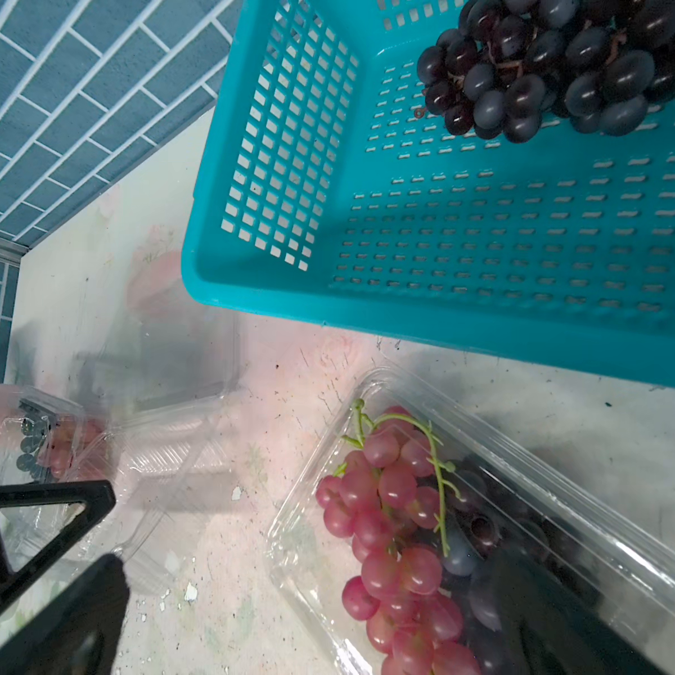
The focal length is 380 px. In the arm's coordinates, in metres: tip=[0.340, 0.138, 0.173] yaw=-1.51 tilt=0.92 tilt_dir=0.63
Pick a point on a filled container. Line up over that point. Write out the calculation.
Filled container: at (475, 529)
Where the gripper would land: (423, 518)
Offset right in the picture ≈ 0.020 m
Offset up in the picture ≈ -0.003 m
Picture right, in the arm's axes = (cos(yaw), sin(yaw)) = (cos(-1.51), sin(-1.51)) = (0.061, -0.998)
Picture up, in the arm's axes = (-sin(yaw), cos(yaw)) = (0.998, 0.061)
Move = offset right × picture right + offset up × picture up = 0.020 × (0.061, -0.998) + (-0.003) × (0.998, 0.061) = (-0.002, -0.020) m
Goal = tip + move = (0.340, 0.138) + (-0.002, -0.020) = (0.338, 0.118) m
Distance to move = √((-0.002)² + (-0.020)²) = 0.02010 m
Lined up to begin with (within 0.02 m)? 0.02010 ≥ 0.02, so no
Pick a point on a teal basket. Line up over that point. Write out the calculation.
Teal basket: at (514, 263)
Where the gripper would land: (423, 518)
Offset right in the picture ≈ 0.047 m
Offset up in the picture ≈ 0.131 m
Picture right, in the arm's axes = (cos(yaw), sin(yaw)) = (cos(-1.51), sin(-1.51)) = (0.061, -0.998)
Picture up, in the arm's axes = (-sin(yaw), cos(yaw)) = (0.998, 0.061)
Move = offset right × picture right + offset up × picture up = 0.047 × (0.061, -0.998) + 0.131 × (0.998, 0.061) = (0.134, -0.039) m
Goal = tip + move = (0.340, 0.138) + (0.134, -0.039) = (0.474, 0.099) m
Distance to move = √(0.134² + (-0.039)²) = 0.140 m
Lined up to begin with (within 0.02 m)? 0.140 ≥ 0.02, so no
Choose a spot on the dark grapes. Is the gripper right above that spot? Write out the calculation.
Dark grapes: at (602, 70)
Where the gripper would land: (423, 518)
Offset right in the picture ≈ 0.098 m
Offset up in the picture ≈ 0.197 m
Picture right, in the arm's axes = (cos(yaw), sin(yaw)) = (cos(-1.51), sin(-1.51)) = (0.061, -0.998)
Picture up, in the arm's axes = (-sin(yaw), cos(yaw)) = (0.998, 0.061)
Move = offset right × picture right + offset up × picture up = 0.098 × (0.061, -0.998) + 0.197 × (0.998, 0.061) = (0.203, -0.086) m
Goal = tip + move = (0.340, 0.138) + (0.203, -0.086) = (0.543, 0.052) m
Distance to move = √(0.203² + (-0.086)²) = 0.220 m
Lined up (within 0.02 m)? 0.220 ≥ 0.02, so no
